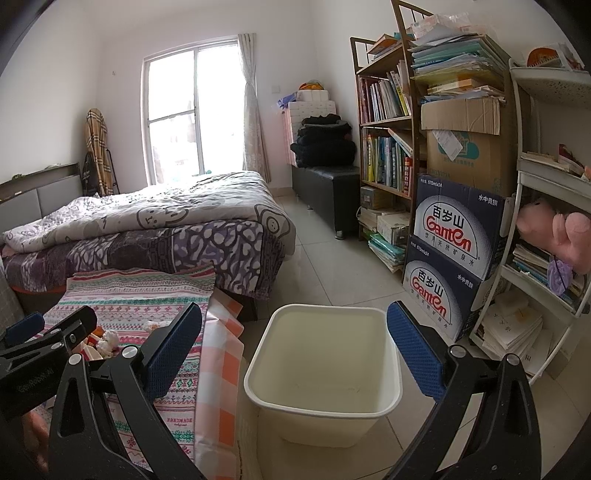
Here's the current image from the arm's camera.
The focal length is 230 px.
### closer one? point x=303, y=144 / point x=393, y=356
Point x=393, y=356

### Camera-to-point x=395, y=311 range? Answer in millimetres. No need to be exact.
~96 millimetres

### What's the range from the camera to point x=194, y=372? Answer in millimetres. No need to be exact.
~283 millimetres

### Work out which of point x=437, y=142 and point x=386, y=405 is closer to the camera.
Point x=386, y=405

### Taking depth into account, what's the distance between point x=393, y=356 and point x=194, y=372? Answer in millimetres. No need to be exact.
~309 millimetres

